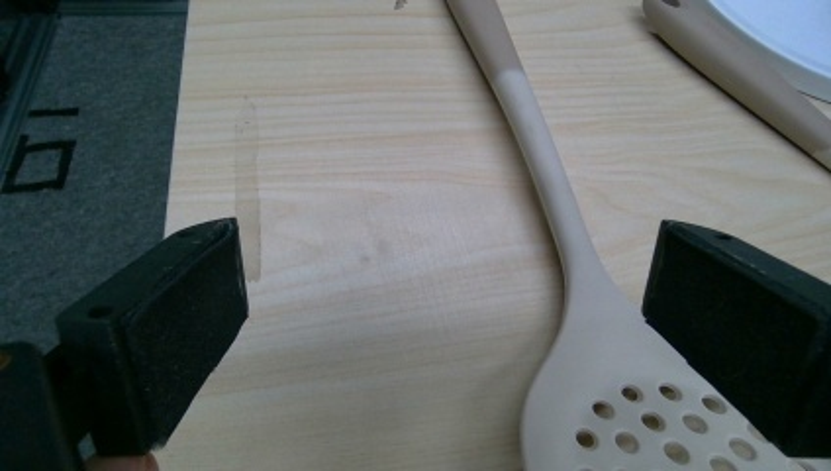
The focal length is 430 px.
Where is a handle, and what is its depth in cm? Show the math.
Pixel: (694, 34)
Endpoints: (730, 92), (758, 57)
Apparent size = √((758 - 730)² + (92 - 57)²) = 45 px
Actual size ≈ 2.1 cm
Distance = focal length · actual size / apparent size = 430 · 2.1 / 45 = 20.1 cm
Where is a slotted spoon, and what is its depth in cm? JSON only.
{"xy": [624, 413], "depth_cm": 13.8}
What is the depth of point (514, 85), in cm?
19.0
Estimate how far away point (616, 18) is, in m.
0.242
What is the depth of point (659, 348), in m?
0.151
